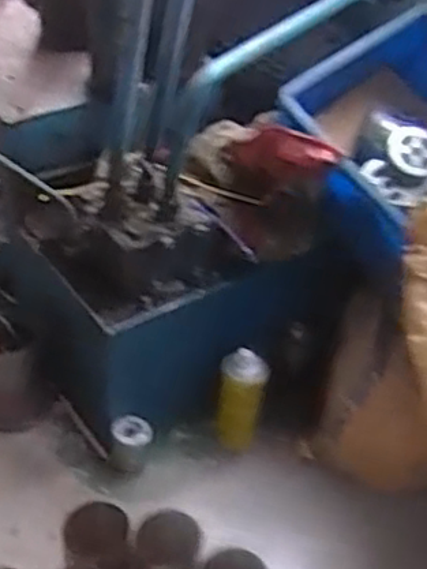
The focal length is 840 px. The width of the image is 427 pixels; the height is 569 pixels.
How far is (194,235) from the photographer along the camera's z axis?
3.982 ft

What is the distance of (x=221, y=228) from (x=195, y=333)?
0.226m

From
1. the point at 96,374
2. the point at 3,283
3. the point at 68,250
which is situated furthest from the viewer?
the point at 3,283

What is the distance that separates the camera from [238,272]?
1.246m

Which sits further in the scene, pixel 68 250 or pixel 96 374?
pixel 96 374

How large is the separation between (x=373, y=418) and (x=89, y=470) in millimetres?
447

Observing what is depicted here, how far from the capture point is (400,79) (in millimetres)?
1337

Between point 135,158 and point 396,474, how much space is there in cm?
61.3

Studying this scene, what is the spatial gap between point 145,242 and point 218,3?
0.575 meters

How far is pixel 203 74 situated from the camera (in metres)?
1.195

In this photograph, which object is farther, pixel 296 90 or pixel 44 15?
pixel 44 15

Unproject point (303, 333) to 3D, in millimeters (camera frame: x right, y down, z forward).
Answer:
(140, 78, 1312)

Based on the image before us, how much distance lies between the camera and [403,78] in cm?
133.6

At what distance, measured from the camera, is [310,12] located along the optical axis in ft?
4.039

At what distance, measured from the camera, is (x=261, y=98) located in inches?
52.69

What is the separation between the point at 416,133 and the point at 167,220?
390 millimetres

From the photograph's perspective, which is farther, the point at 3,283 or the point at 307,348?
the point at 3,283

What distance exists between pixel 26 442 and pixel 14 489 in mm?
93

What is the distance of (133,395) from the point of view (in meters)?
1.361

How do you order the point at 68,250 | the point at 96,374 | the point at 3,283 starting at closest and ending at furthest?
1. the point at 68,250
2. the point at 96,374
3. the point at 3,283

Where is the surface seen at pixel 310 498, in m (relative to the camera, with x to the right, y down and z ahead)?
(0.148, 0.326, 1.260)

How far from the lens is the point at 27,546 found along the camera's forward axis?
116.4 cm

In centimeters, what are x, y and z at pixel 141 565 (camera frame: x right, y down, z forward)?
(-9.1, 35.2, 102.7)
